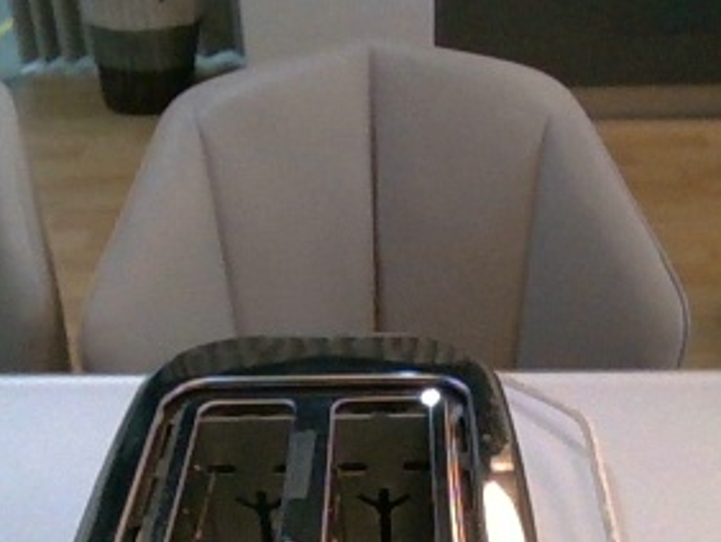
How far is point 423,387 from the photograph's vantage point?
0.406 meters

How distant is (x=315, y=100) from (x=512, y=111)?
0.567 ft

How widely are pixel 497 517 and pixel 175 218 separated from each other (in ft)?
1.902

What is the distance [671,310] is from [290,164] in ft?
1.150

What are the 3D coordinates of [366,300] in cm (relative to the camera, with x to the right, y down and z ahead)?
(0.6, 2.8, 94.5)

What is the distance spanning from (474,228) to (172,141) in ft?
0.896

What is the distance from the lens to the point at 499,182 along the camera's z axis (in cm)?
90.6

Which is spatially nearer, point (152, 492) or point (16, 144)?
point (152, 492)

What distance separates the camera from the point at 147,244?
2.781 feet

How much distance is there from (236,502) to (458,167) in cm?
54.7

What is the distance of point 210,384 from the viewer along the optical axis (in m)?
0.414

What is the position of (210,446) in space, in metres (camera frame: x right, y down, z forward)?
(-0.060, 0.071, 0.408)

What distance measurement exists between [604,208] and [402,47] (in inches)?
9.27

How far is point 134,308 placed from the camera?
827 mm

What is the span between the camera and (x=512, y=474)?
0.363 metres

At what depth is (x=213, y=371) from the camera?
42.0cm

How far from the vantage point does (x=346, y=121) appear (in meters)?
0.926

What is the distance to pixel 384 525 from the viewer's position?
428 millimetres

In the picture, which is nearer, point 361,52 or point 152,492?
point 152,492

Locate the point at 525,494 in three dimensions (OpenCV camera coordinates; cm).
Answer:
(5.9, 8.0, 35.8)
